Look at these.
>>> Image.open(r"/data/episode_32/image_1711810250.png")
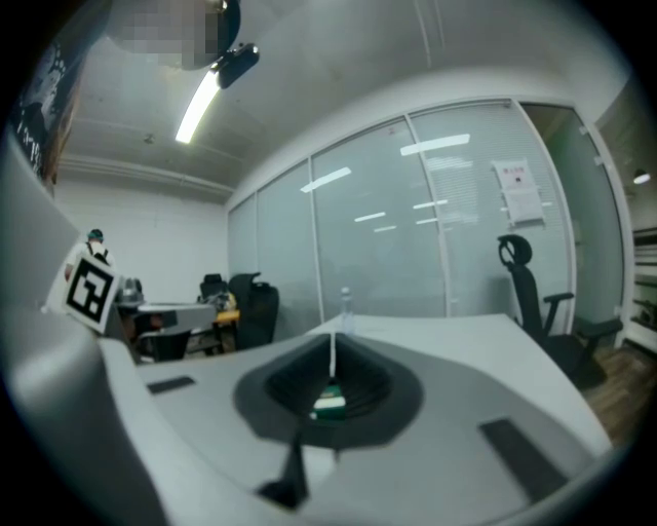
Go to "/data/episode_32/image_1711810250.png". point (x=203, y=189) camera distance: 225.2 cm.
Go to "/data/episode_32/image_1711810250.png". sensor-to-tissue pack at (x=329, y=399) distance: 23.0 cm.
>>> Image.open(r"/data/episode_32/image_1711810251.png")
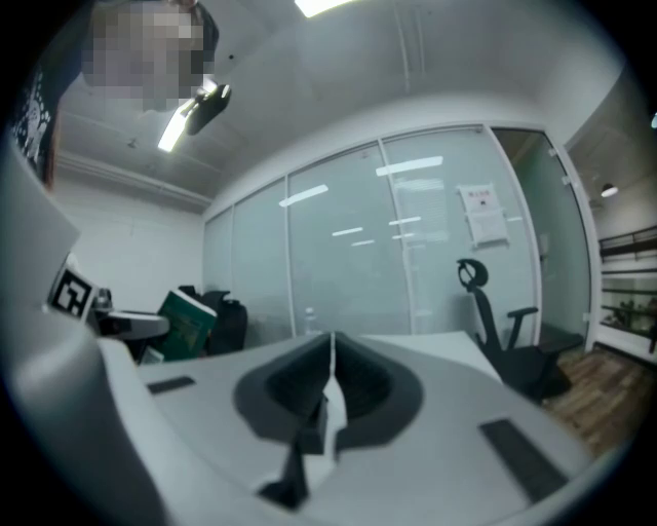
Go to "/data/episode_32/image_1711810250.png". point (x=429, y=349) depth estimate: 46.5 cm.
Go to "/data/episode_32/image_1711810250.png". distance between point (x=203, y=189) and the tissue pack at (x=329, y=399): 353.0 cm.
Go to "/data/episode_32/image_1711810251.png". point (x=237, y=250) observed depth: 190.3 cm.
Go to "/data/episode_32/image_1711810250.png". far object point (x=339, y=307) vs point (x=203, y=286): Point (x=203, y=286).
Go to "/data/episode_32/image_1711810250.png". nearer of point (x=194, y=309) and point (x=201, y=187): Point (x=194, y=309).
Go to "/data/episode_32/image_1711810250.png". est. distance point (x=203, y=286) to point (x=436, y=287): 333.4 cm.
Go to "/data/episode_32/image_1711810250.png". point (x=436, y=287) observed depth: 95.6 cm.
